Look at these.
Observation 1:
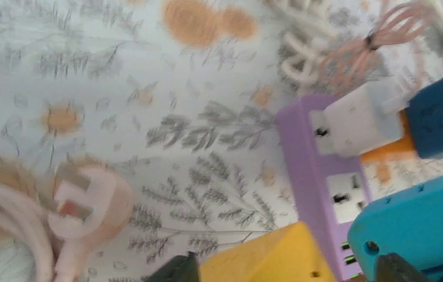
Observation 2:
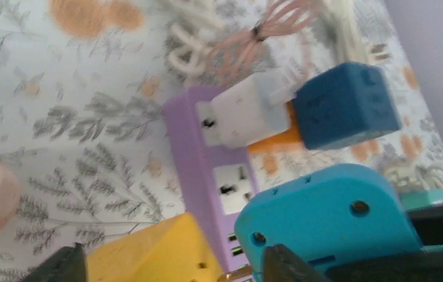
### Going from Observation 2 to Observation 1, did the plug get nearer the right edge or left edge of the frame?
right edge

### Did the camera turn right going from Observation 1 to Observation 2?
yes

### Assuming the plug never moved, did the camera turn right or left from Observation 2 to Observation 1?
left

